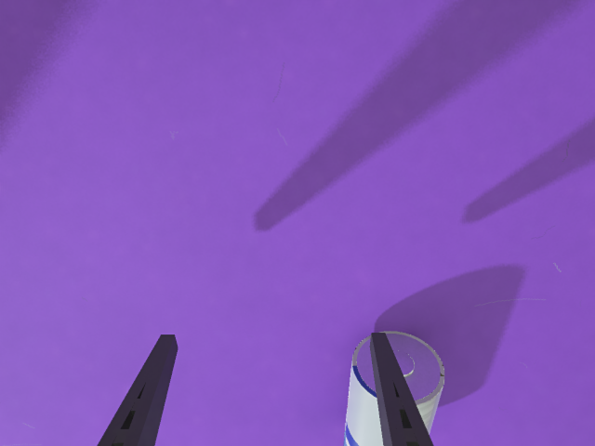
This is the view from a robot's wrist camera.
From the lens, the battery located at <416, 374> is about 15.9 centimetres away.
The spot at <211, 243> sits 15.2 centimetres from the camera.
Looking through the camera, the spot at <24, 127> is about 12.8 centimetres away.
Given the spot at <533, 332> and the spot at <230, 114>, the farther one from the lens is the spot at <533, 332>.
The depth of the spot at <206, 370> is 18.8 centimetres.
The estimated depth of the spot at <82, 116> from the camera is 12.6 centimetres.
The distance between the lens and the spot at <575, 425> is 21.5 centimetres.
